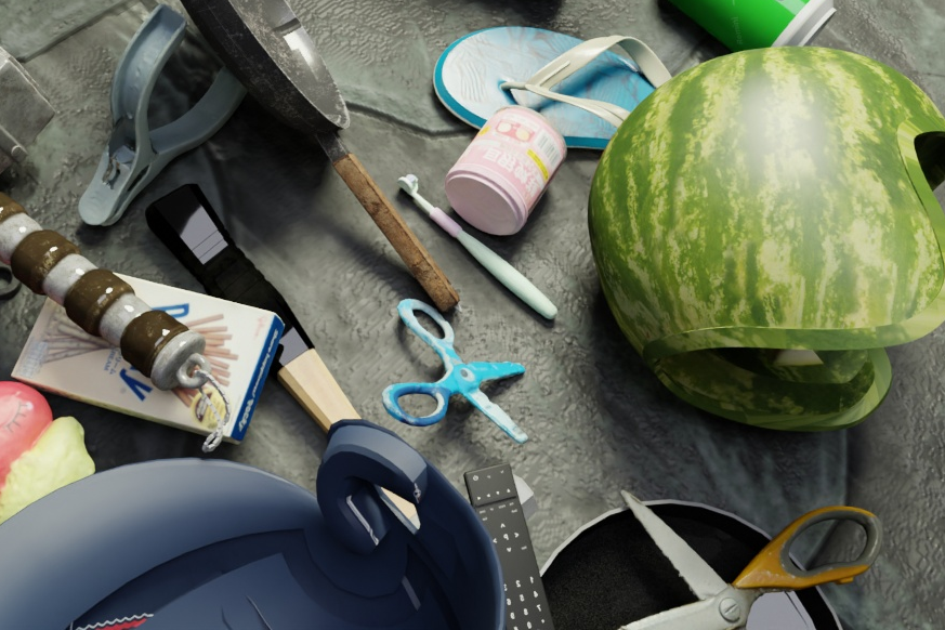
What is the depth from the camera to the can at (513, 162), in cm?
73.9
